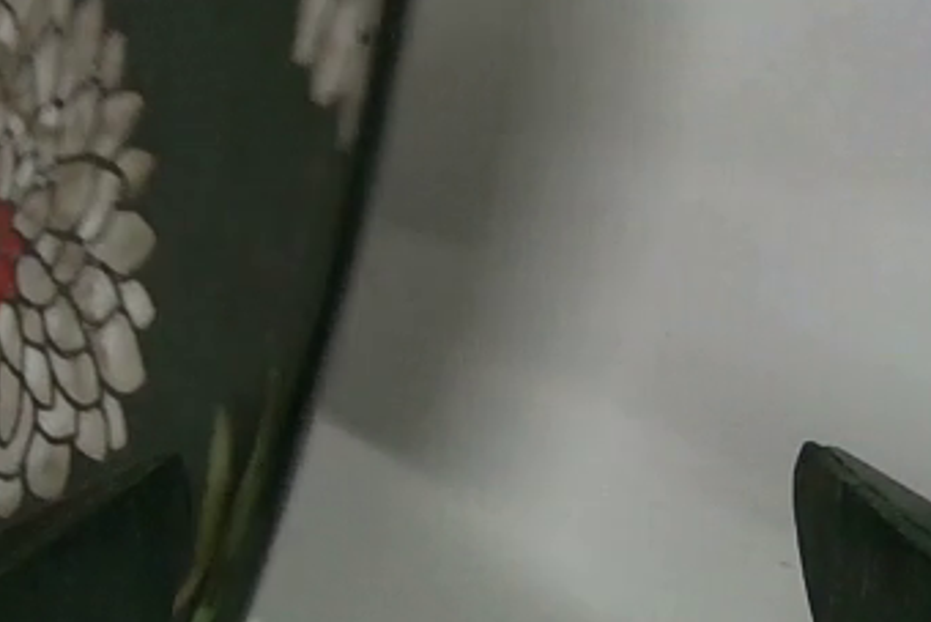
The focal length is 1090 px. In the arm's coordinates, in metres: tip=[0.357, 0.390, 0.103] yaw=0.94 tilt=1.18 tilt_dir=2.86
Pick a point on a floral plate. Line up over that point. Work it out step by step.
Floral plate: at (75, 297)
Where the gripper would land: (746, 490)
Error right in the image ≈ -0.104 m
Error up in the image ≈ 0.039 m
Image right, in the arm's axes = (cos(yaw), sin(yaw)) = (cos(0.94), sin(0.94)) = (0.590, 0.808)
Image up, in the arm's axes = (-sin(yaw), cos(yaw)) = (-0.808, 0.590)
Move = error right × image right + error up × image up = -0.104 × (0.590, 0.808) + 0.039 × (-0.808, 0.590) = (-0.093, -0.061) m
Goal = tip + move = (0.357, 0.390) + (-0.093, -0.061) = (0.264, 0.329) m
Distance to move = √((-0.093)² + (-0.061)²) = 0.111 m
Lined up to begin with (within 0.02 m)? 0.111 ≥ 0.02, so no
